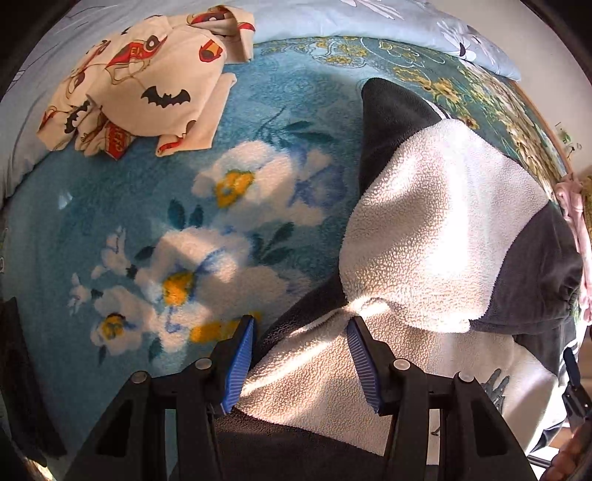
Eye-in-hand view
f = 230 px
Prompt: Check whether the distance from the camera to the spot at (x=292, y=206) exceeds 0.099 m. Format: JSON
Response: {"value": true}

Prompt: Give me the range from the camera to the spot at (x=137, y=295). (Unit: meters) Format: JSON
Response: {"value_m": 0.127}

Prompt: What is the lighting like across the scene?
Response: Warm sunlight with patches of shadow

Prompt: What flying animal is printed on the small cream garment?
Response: A bat

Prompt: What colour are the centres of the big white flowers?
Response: The centres of the big white flowers are yellow-orange.

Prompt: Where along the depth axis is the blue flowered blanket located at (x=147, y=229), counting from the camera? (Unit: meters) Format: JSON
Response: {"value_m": 0.137}

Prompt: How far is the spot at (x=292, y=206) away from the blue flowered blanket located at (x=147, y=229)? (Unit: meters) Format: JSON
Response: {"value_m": 0.106}

